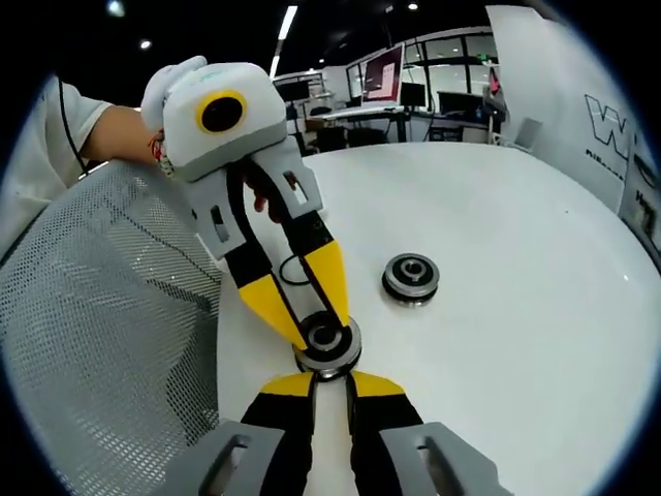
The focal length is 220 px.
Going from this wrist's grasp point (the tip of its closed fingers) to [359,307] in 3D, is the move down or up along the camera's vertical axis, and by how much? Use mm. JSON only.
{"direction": "up", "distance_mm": 31}

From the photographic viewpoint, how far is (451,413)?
0.297ft

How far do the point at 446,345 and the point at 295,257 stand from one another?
155mm

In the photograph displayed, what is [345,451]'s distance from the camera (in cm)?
8.6

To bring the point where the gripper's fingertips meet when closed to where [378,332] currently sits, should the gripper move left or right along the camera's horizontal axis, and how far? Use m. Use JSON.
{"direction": "right", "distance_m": 0.027}

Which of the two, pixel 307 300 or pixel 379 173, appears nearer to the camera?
pixel 307 300

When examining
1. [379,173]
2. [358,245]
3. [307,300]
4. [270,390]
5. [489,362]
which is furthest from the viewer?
[379,173]

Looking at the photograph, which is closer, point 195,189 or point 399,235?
point 195,189

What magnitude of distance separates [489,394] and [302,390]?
0.113 m

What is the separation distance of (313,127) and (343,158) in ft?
11.853

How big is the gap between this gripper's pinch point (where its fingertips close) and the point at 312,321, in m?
0.032

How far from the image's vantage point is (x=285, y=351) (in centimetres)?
13.8

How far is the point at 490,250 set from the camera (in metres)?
0.185

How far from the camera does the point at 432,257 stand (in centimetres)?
18.8

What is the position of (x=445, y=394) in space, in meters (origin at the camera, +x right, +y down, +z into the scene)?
(0.067, 0.076, 0.101)

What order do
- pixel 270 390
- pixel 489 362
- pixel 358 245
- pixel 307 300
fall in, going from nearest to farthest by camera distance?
pixel 270 390 → pixel 489 362 → pixel 307 300 → pixel 358 245

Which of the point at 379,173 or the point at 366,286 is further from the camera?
the point at 379,173

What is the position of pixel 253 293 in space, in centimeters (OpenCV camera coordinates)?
(-4.2, 1.5, 11.1)

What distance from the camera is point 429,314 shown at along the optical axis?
14.5 centimetres

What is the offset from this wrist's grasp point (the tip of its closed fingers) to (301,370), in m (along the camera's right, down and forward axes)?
(-0.024, 0.004, -0.001)

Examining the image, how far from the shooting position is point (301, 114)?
10.206 ft

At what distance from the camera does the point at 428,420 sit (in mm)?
92

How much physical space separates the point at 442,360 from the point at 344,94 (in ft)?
18.577

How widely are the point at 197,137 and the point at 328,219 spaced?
0.604ft

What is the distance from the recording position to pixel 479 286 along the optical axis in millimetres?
155

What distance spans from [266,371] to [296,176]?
5.05 inches

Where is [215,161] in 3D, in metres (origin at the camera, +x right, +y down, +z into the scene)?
(-0.074, -0.066, 0.113)
